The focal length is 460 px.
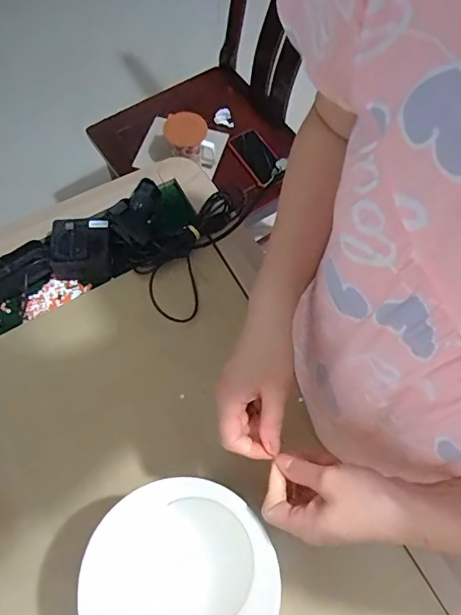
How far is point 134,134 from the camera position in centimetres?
118.7

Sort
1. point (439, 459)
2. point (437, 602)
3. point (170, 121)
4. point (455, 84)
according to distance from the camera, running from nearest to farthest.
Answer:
point (455, 84) < point (439, 459) < point (437, 602) < point (170, 121)

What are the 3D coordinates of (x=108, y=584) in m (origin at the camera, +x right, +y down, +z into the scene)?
(-0.100, 0.226, 0.374)

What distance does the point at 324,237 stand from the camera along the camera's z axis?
1.200 ft

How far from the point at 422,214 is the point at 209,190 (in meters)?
0.487

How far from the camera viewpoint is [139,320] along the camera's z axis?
610 millimetres

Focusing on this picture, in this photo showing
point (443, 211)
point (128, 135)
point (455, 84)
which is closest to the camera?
point (455, 84)

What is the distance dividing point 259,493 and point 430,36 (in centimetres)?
45.6

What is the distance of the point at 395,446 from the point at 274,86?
3.199 feet

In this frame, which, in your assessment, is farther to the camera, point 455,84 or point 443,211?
point 443,211

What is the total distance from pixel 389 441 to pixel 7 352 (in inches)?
18.63

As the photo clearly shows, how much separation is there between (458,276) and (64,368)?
47.5 cm

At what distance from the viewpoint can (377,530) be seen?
312 millimetres

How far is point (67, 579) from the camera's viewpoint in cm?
49.3

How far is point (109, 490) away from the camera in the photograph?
0.529m

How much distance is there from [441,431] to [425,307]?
9.0cm

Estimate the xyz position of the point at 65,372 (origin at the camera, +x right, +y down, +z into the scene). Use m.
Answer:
(-0.207, 0.081, 0.574)

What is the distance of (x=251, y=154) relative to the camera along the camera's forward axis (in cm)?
114.3

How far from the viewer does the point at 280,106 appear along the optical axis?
1121mm

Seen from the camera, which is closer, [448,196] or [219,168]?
[448,196]

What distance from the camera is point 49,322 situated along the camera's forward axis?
601 millimetres

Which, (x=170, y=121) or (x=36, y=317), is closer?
(x=36, y=317)

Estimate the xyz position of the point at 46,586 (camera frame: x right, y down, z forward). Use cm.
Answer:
(-19.7, 29.7, 48.8)
